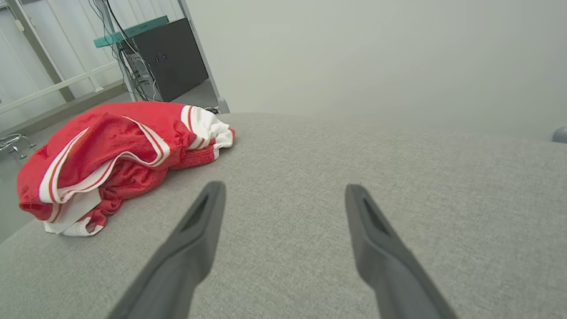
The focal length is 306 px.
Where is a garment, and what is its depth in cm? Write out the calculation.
Location: (110, 154)
Edge pixels: (27, 211), (196, 106)
Span in pixels = √((196 − 27)² + (211 − 106)²) = 199 px
Physical span ≈ 24.6 cm
Distance = focal length × physical span ÷ span in pixels = 306 × 24.6 ÷ 199 = 37.8 cm
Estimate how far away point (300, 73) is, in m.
0.83
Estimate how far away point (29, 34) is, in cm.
209.9
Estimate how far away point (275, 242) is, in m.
0.26
